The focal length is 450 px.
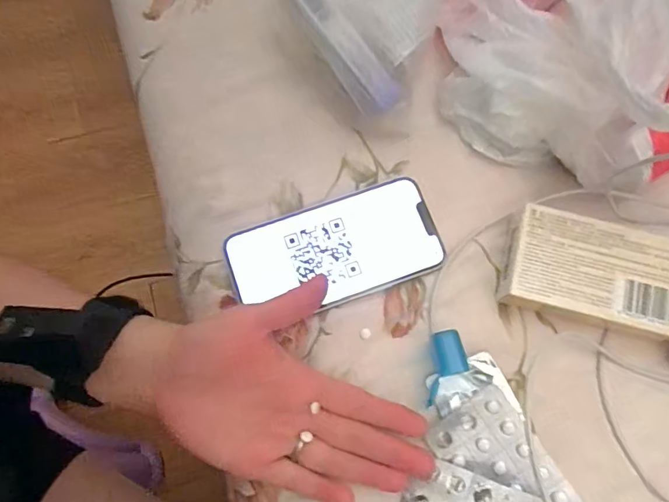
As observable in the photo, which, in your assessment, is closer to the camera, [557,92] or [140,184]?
[557,92]

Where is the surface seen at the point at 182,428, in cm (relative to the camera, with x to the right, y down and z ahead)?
(-9.2, 10.7, 27.3)

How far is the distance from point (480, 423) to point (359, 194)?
0.555 ft

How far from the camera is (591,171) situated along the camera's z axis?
31.1 centimetres

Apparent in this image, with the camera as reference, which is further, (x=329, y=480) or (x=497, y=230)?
(x=497, y=230)

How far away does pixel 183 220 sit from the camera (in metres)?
0.34

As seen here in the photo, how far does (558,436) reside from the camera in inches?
11.31

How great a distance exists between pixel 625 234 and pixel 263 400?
25.2 centimetres

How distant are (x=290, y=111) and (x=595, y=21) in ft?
0.68

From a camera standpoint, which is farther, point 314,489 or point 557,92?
point 557,92

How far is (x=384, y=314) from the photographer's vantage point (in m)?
0.30

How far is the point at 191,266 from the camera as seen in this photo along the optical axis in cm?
32.7

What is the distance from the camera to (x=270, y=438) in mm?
273

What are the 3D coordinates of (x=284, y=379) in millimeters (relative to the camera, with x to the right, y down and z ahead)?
(-31, 80, 279)

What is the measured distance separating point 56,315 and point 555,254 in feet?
0.99

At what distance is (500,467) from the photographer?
271mm

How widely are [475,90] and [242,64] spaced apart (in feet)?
0.61

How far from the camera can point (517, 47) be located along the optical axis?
32.0cm

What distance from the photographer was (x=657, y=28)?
263 millimetres

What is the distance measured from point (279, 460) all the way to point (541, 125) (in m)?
0.28

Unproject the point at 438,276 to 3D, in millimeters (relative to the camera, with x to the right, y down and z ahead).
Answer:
(72, 18, 312)

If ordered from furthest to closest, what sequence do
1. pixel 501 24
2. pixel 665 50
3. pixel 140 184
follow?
pixel 140 184, pixel 501 24, pixel 665 50

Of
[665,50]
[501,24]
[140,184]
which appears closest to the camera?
[665,50]
